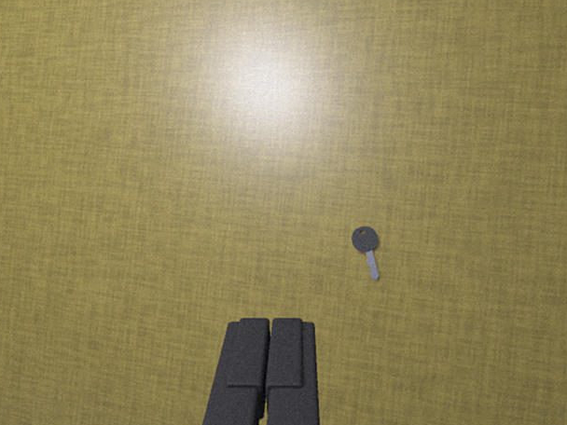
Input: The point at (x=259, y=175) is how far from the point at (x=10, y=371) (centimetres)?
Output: It comes to 31.7 cm.
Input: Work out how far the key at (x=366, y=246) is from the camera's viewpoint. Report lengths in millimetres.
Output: Approximately 330 mm.
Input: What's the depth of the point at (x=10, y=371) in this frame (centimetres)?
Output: 41.3 cm or so.
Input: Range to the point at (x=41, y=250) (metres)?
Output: 0.413 m, roughly.
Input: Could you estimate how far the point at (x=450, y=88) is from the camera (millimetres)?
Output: Depth: 324 mm.
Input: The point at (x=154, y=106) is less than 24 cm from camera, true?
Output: No.
